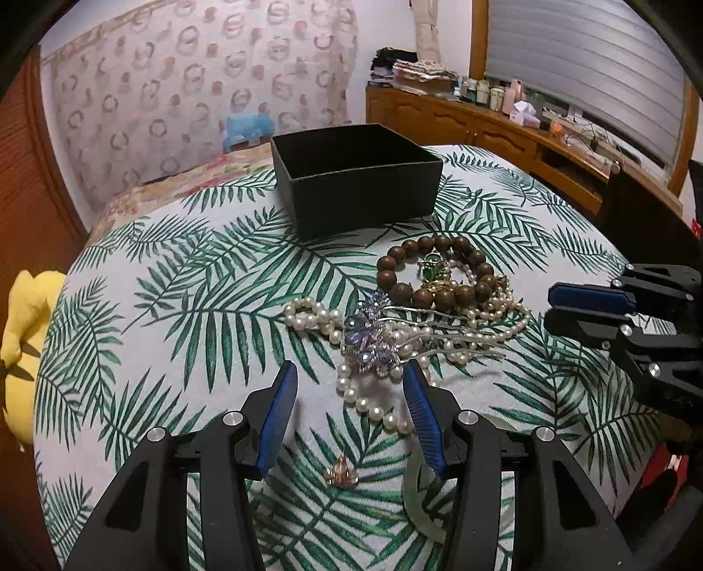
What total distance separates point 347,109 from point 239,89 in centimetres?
87.0

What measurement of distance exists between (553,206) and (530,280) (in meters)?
0.191

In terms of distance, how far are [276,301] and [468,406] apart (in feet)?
0.444

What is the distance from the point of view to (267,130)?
1.615m

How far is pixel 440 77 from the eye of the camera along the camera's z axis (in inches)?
47.15

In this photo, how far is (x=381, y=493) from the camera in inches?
4.06

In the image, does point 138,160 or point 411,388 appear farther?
point 138,160

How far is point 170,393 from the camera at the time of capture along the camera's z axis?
0.427 feet

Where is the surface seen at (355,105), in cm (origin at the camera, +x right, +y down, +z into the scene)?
(3.4, -158.5, 180.4)

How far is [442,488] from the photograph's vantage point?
0.103 m

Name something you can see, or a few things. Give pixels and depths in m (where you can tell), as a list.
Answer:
- small pink stud [342, 475]: 0.105 m
- floral cover [176, 180]: 1.019 m
- pale green jade bangle [418, 496]
- brown wooden bead bracelet [435, 272]
- black open box [356, 176]: 0.181 m
- yellow plush toy [22, 334]

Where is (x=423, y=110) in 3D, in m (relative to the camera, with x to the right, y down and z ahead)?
(0.457, -1.194, 1.364)

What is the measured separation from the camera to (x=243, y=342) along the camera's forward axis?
0.509ft

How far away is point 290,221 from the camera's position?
23.3cm

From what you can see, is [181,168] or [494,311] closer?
[494,311]

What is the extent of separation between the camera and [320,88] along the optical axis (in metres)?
1.574

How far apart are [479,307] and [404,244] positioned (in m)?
0.071
